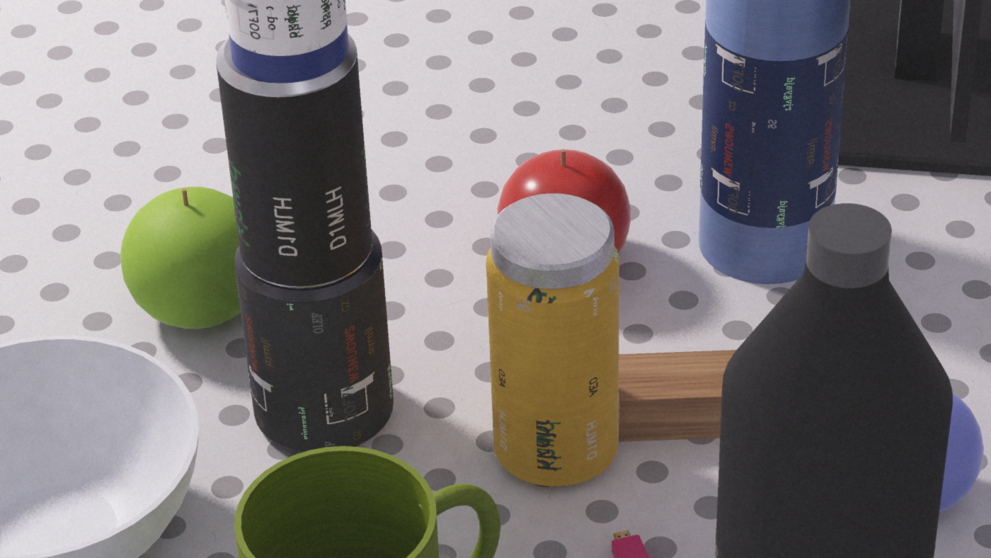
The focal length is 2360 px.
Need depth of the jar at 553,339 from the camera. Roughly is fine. 1.1 m.
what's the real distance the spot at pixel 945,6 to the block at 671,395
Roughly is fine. 0.4 m.
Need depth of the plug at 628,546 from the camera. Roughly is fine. 1.2 m.
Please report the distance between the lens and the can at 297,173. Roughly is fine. 1.1 m.
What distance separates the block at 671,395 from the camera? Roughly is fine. 1.2 m.
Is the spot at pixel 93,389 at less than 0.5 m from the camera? No.
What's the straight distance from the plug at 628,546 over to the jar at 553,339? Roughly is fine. 0.1 m.
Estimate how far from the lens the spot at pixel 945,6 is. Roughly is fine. 1.5 m.
